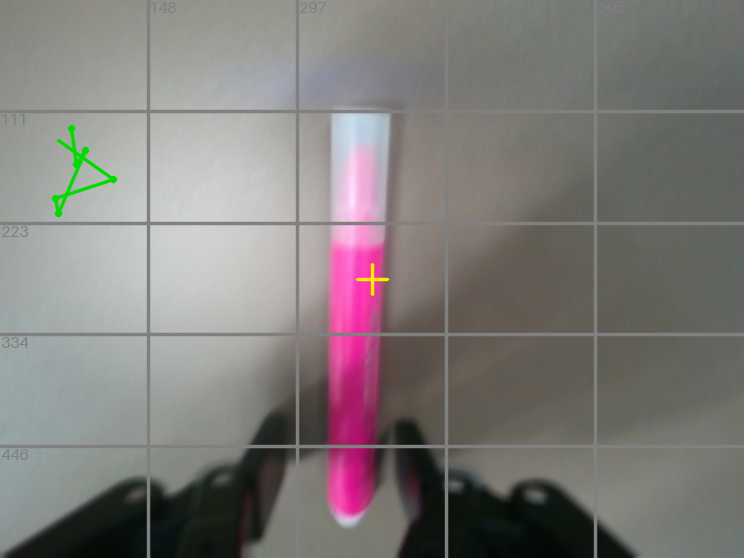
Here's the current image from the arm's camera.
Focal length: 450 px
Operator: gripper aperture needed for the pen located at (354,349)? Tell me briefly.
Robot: Probably around 0.015 meters.
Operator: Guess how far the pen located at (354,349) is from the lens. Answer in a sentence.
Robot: I'd say 0.131 meters.
